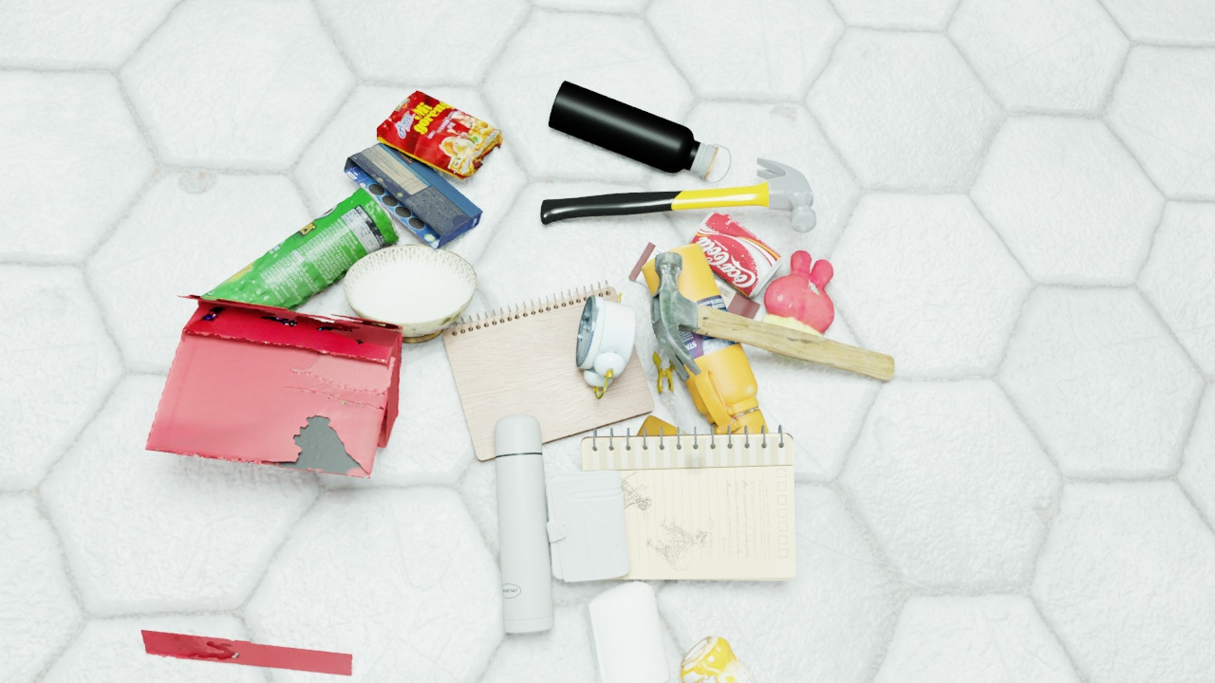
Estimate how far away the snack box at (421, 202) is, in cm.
103.1
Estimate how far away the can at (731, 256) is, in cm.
105.4
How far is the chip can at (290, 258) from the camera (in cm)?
98.1
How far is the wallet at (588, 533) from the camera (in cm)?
90.8
